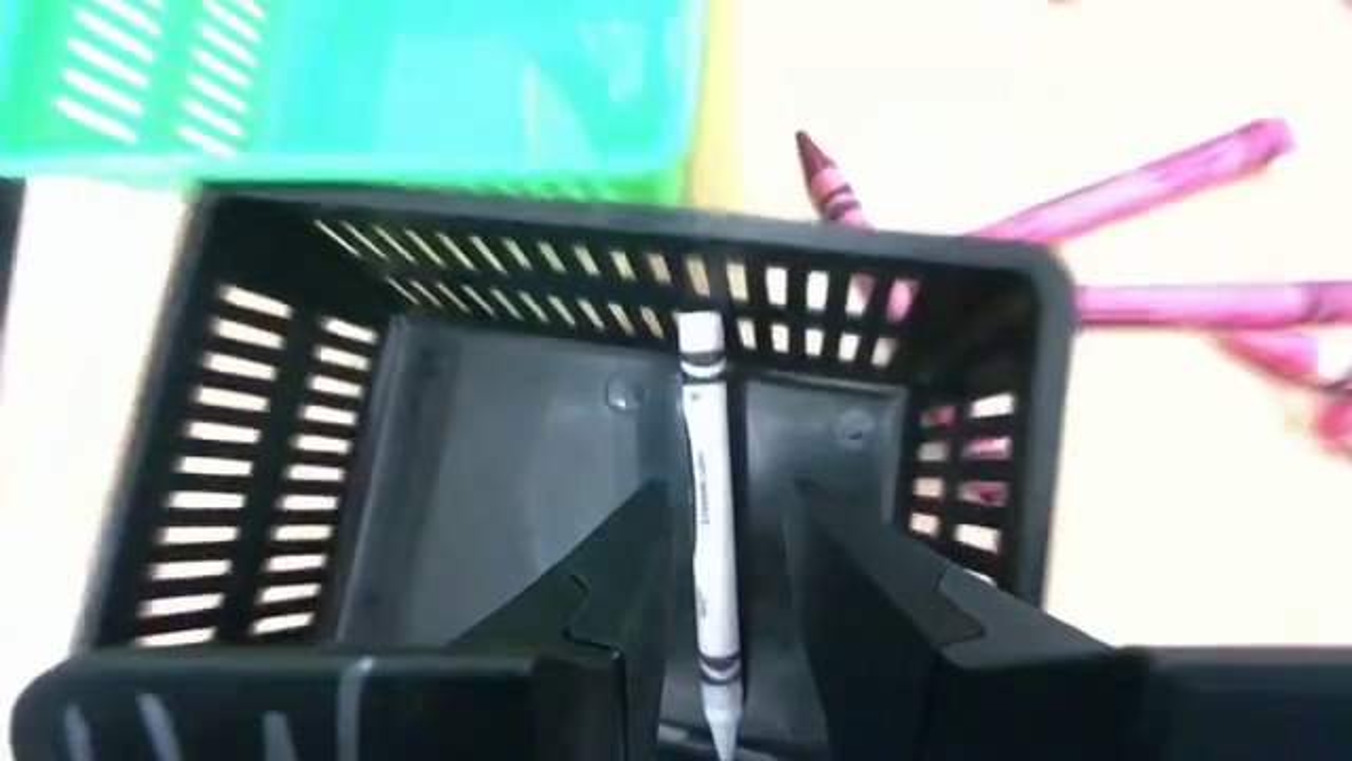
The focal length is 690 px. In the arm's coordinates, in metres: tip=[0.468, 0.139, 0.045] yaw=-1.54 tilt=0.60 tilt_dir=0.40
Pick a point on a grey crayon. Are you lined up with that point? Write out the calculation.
Grey crayon: at (708, 531)
Spot straight below the gripper: (767, 504)
Offset right in the image: about -0.010 m
Offset up in the image: about -0.006 m
Image right, in the arm's axes = (cos(yaw), sin(yaw)) = (cos(-1.54), sin(-1.54)) = (0.031, -1.000)
Image up, in the arm's axes = (-sin(yaw), cos(yaw)) = (1.000, 0.031)
Move = offset right * image right + offset up * image up = -0.010 * (0.031, -1.000) + (-0.006) * (1.000, 0.031) = (-0.006, 0.010) m
New position = tip + move = (0.468, 0.139) + (-0.006, 0.010) = (0.462, 0.149) m
Distance to move = sqrt((-0.006)^2 + 0.010^2) = 0.012 m
Lined up (within 0.02 m)? 0.012 < 0.02, so yes
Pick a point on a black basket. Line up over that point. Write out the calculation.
Black basket: at (573, 425)
Spot straight below the gripper: (767, 504)
Offset right in the image: about -0.045 m
Offset up in the image: about 0.018 m
Image right, in the arm's axes = (cos(yaw), sin(yaw)) = (cos(-1.54), sin(-1.54)) = (0.031, -1.000)
Image up, in the arm's axes = (-sin(yaw), cos(yaw)) = (1.000, 0.031)
Move = offset right * image right + offset up * image up = -0.045 * (0.031, -1.000) + 0.018 * (1.000, 0.031) = (0.017, 0.046) m
New position = tip + move = (0.468, 0.139) + (0.017, 0.046) = (0.485, 0.185) m
Distance to move = sqrt(0.017^2 + 0.046^2) = 0.049 m
Already lined up (within 0.02 m)? 0.049 >= 0.02, so no
